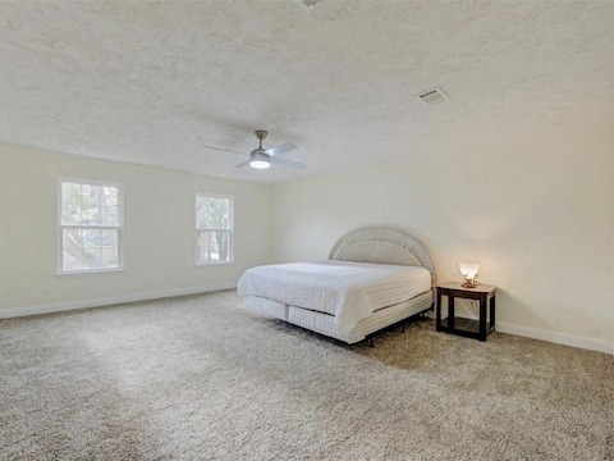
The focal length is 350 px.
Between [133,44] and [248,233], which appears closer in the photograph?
[133,44]

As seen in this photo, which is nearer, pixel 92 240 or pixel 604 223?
pixel 604 223

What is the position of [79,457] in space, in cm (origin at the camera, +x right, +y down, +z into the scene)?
(-120, 120, 176)

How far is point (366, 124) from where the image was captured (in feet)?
11.3

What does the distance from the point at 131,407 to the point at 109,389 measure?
0.35 m

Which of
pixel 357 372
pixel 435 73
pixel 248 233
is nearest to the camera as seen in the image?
pixel 435 73

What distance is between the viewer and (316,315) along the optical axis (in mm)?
3534

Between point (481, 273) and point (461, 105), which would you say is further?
point (481, 273)

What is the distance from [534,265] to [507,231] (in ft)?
1.49

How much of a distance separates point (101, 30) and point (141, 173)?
3800 millimetres

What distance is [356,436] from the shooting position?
203 centimetres

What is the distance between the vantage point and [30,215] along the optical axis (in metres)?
4.34

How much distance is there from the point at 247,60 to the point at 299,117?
1.05 metres

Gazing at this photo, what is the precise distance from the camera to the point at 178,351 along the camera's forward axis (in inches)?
128

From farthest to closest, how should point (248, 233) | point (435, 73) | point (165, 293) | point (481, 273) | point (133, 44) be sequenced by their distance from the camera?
point (248, 233) → point (165, 293) → point (481, 273) → point (435, 73) → point (133, 44)

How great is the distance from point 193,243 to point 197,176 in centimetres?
121

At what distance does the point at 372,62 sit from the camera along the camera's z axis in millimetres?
2268

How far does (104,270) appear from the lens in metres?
5.00

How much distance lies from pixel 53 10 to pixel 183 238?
449cm

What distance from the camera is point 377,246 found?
17.2 ft

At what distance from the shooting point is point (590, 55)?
222 centimetres

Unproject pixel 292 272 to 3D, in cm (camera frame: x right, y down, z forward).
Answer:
(-18, 49, 412)

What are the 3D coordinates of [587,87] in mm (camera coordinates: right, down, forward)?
(2049, -1046, 2669)
